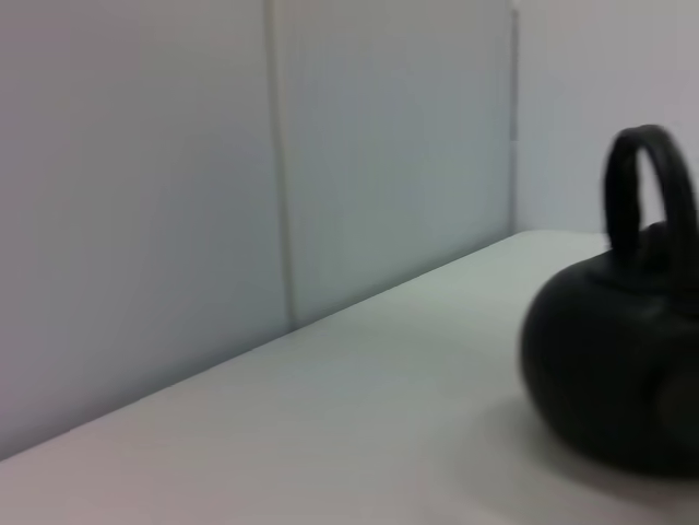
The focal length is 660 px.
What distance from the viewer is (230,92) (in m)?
0.47

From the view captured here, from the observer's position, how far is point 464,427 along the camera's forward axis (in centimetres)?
36.9

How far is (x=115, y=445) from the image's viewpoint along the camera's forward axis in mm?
383

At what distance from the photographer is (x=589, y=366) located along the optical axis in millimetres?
292

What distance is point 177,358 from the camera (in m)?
0.47

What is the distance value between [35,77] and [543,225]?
24.50 inches

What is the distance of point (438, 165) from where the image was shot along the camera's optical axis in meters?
0.69

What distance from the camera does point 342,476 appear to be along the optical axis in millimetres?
331

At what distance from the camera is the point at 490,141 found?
773 millimetres

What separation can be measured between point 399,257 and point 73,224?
0.34 meters

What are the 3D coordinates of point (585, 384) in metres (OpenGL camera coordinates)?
(0.107, -0.052, -0.294)

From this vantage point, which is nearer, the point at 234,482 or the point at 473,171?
the point at 234,482

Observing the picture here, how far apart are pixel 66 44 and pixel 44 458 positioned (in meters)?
0.23

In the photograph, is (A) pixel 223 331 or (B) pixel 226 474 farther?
(A) pixel 223 331

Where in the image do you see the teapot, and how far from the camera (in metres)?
[611,350], 0.285 metres

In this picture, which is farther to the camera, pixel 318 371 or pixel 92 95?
pixel 318 371

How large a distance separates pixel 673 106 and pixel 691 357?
0.53m

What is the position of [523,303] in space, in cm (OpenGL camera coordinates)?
(15.5, -3.3, -56.8)
